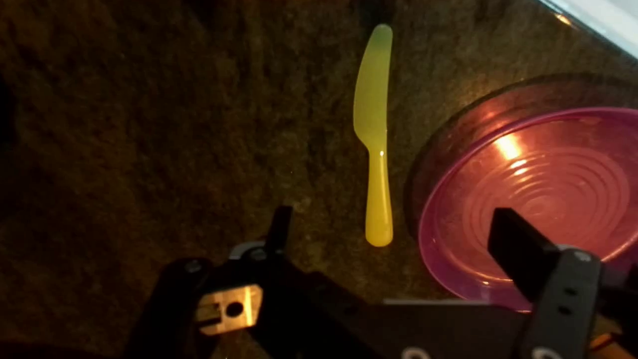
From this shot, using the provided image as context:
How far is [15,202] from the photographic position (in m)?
0.330

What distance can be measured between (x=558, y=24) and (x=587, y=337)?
19.5 centimetres

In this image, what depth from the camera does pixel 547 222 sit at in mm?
281

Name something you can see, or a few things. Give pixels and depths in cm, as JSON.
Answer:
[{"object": "yellow knife", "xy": [376, 137], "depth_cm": 25.5}]

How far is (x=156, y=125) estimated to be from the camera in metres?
0.270

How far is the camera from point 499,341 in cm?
8.3

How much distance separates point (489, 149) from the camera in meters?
0.252

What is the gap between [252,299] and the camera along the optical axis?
11.6 cm

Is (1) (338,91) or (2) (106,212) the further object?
(2) (106,212)

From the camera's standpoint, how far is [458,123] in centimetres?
24.5

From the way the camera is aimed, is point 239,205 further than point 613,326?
No

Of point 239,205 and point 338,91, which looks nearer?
point 338,91

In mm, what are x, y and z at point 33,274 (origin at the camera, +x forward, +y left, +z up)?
(389, 306, -99)

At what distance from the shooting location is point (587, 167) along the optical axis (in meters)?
0.252

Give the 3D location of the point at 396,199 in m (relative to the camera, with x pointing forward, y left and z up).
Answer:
(0.285, -0.058, -0.014)

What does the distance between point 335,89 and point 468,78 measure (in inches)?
3.28

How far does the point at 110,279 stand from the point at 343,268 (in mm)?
244

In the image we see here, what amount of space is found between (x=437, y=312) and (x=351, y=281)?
0.258 meters
